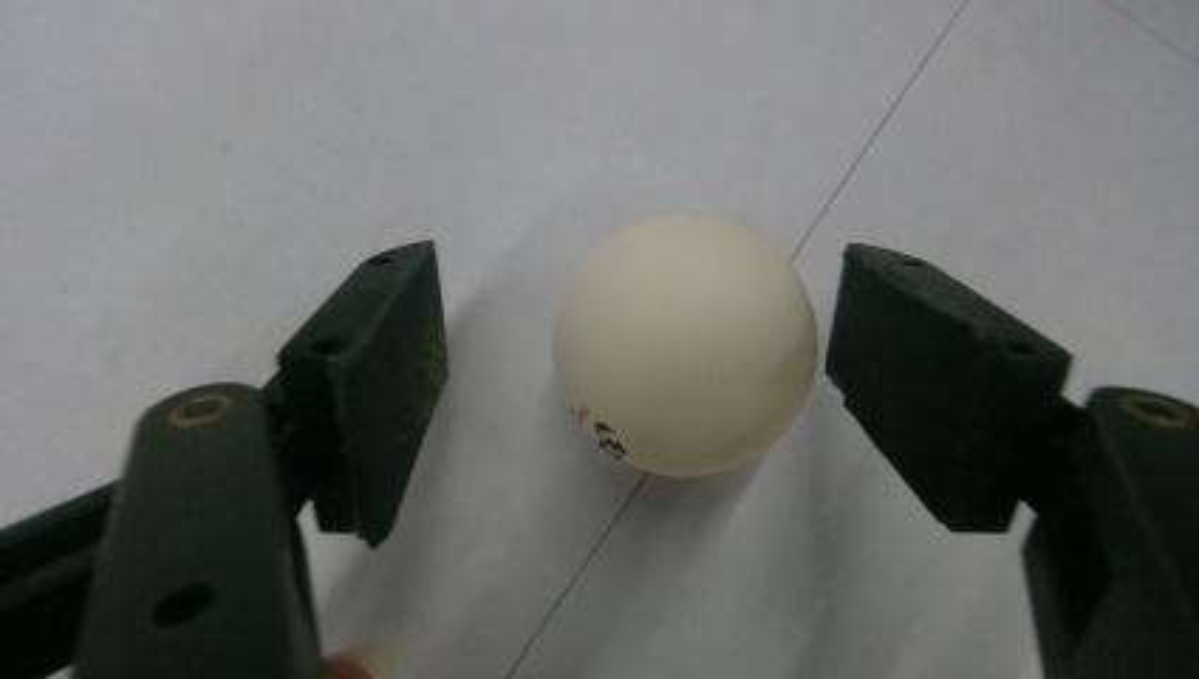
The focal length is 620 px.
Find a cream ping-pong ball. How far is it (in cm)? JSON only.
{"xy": [685, 346], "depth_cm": 7.7}
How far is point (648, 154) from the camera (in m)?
0.126
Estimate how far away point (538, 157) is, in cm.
12.3
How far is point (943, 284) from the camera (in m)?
0.078
